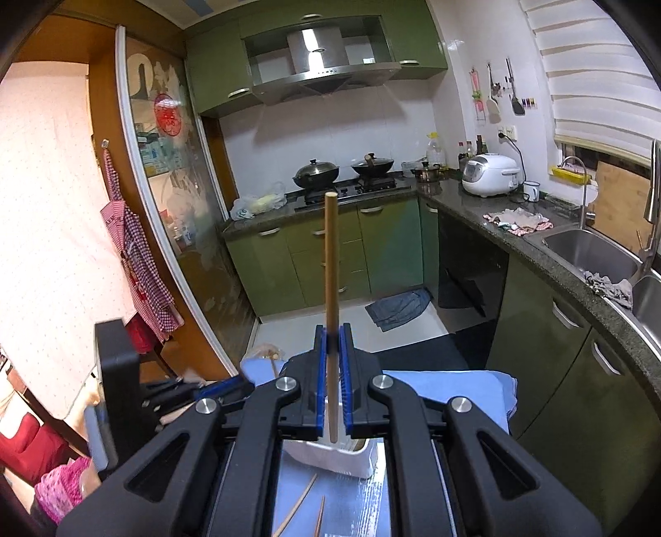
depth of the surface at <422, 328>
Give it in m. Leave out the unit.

1.563

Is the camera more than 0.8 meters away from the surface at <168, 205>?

yes

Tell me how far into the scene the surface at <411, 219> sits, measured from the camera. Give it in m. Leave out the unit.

1.564

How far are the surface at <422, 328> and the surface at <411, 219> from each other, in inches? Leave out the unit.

27.9

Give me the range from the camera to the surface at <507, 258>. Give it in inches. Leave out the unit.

28.0

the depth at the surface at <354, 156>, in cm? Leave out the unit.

187.1

